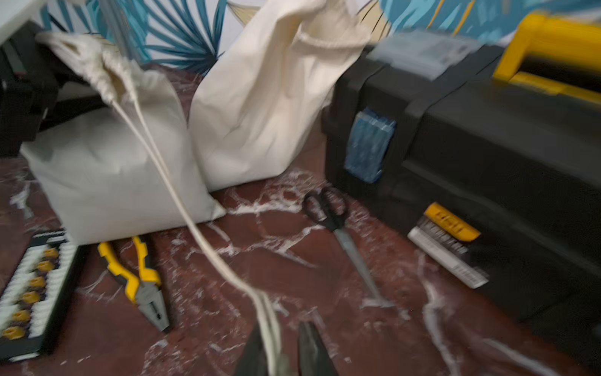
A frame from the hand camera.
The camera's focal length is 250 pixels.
Tell me the distance from the viewpoint to the counter at (x=397, y=359).
Answer:
Measured from the camera, the counter at (x=397, y=359) is 262 mm away.
How much distance lies between the counter at (x=397, y=359) and the point at (x=345, y=33), point to point?
Answer:
The Euclidean distance from the counter at (x=397, y=359) to the point at (x=345, y=33) measures 320 mm.
Can you tell how far the point at (x=349, y=230) is from the camera?
Answer:
The distance from the camera to the point at (x=349, y=230) comes out to 363 mm.
What distance is the point at (x=3, y=127) from the camera at?
Answer:
From the lens, the point at (x=3, y=127) is about 153 mm away.
Which one's further back, the point at (x=102, y=198) or the point at (x=167, y=271)?
Answer:
Of the pair the point at (x=102, y=198) and the point at (x=167, y=271), the one farther out is the point at (x=167, y=271).
